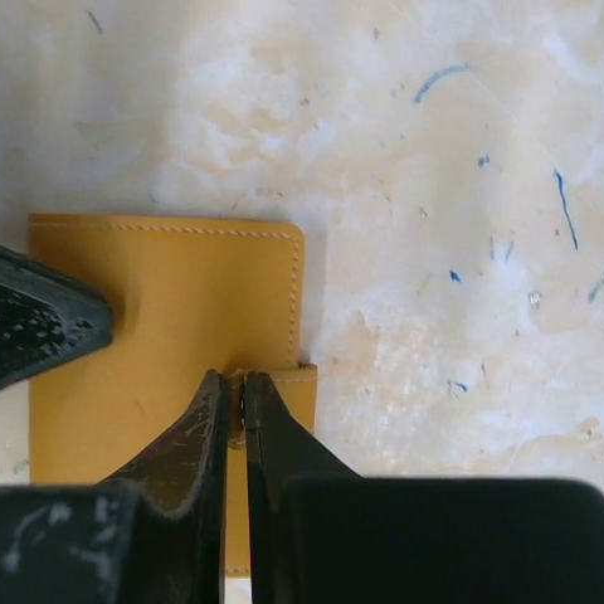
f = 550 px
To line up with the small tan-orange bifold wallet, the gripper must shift left.
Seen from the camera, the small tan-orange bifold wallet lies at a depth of 155 millimeters.
